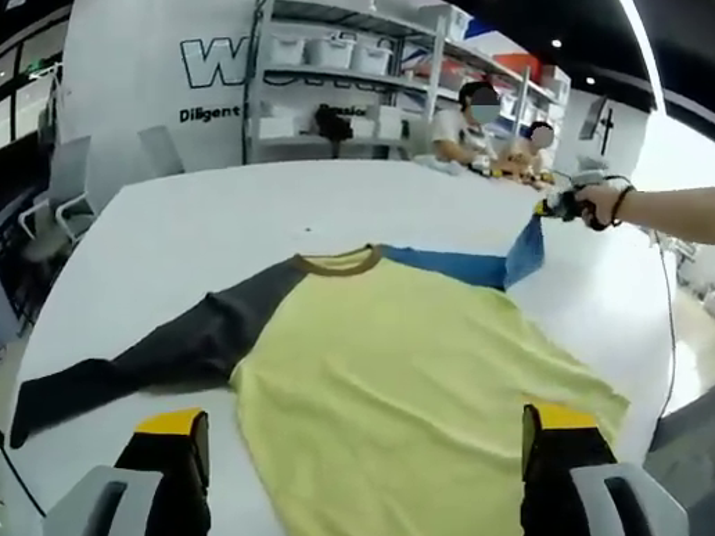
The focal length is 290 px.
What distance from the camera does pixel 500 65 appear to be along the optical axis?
2.441 metres

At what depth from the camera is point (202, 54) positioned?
168.9cm

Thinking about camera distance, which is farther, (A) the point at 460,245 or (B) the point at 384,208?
(B) the point at 384,208

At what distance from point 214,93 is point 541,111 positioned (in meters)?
4.553

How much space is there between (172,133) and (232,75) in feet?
2.269

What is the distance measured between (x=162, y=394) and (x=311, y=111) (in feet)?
8.633

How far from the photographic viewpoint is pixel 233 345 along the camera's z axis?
0.853 feet

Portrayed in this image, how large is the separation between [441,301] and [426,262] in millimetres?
94

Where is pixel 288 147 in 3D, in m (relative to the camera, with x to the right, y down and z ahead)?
(-0.593, -1.038, 2.337)

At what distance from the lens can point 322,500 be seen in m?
0.152

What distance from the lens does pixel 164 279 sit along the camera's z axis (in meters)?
0.346

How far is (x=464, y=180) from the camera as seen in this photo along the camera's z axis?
106.1 cm

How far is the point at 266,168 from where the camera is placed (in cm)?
90.1

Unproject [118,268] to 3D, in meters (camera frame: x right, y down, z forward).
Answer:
(-0.381, -0.005, 0.354)

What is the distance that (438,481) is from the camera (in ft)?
0.550

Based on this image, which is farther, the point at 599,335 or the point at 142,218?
the point at 142,218

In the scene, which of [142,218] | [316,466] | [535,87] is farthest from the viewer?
[535,87]

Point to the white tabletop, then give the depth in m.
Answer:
(194, 225), 0.494 m
